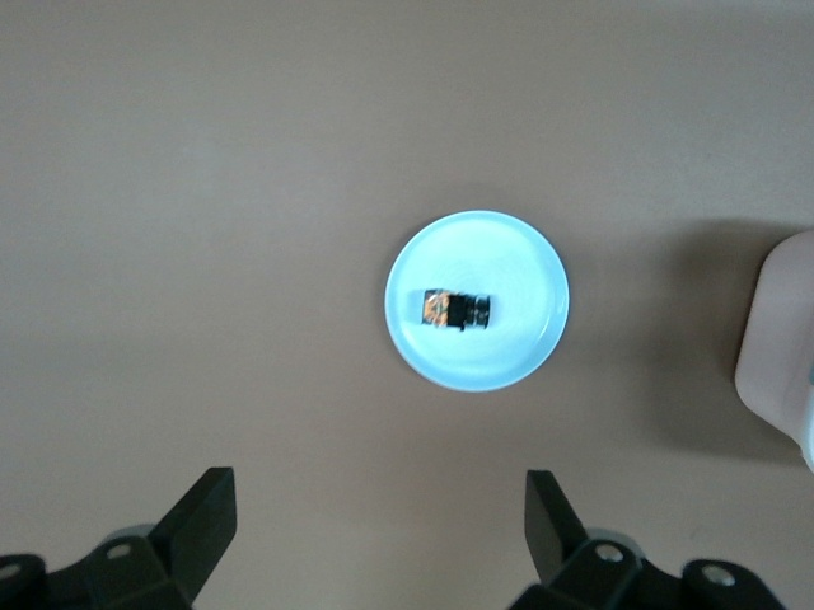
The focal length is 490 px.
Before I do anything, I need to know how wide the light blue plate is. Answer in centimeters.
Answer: Close to 18.6 cm.
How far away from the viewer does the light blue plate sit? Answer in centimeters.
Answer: Roughly 50.7 cm from the viewpoint.
